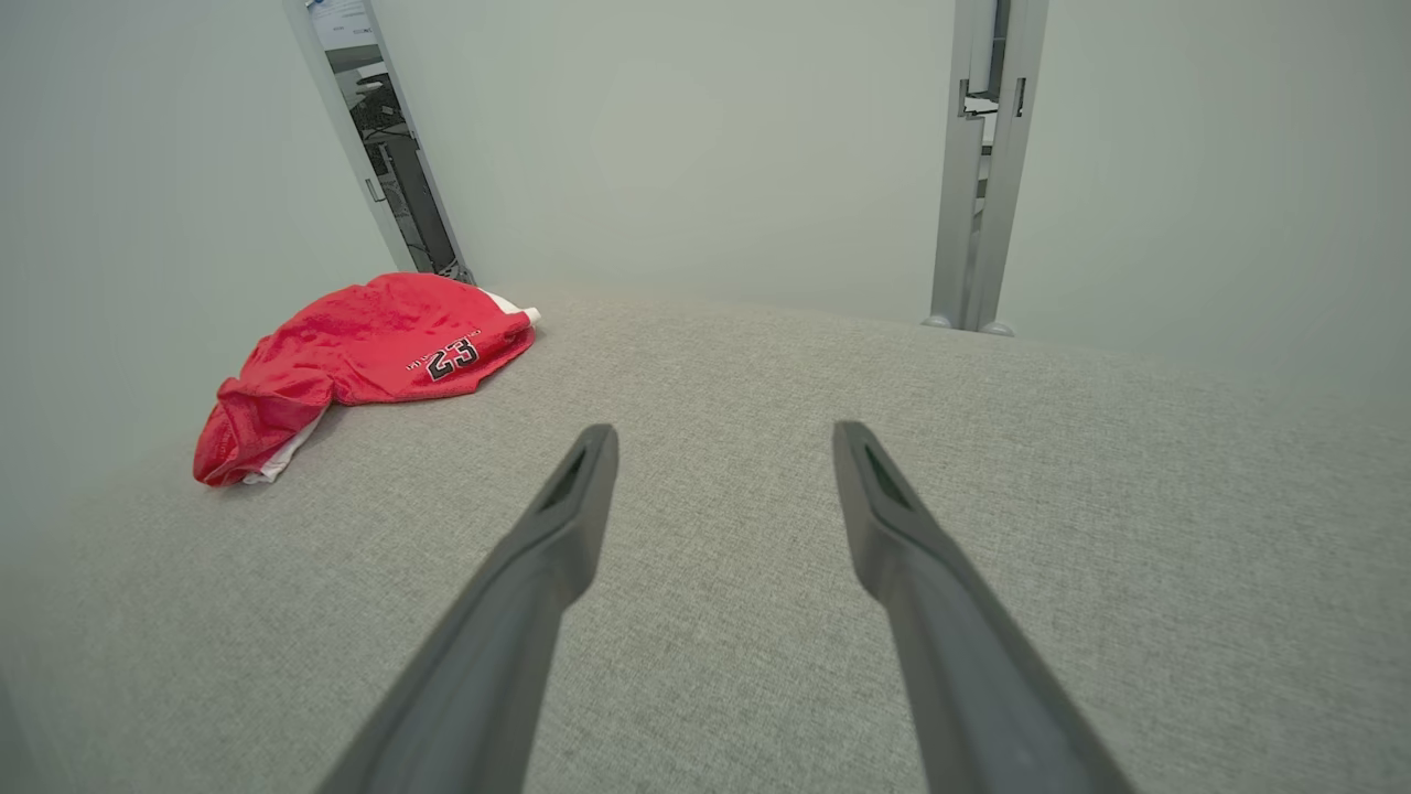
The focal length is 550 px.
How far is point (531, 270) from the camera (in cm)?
107.6
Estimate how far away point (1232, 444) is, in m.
0.255
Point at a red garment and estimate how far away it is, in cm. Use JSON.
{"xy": [399, 340], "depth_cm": 49.4}
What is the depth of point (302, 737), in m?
0.208
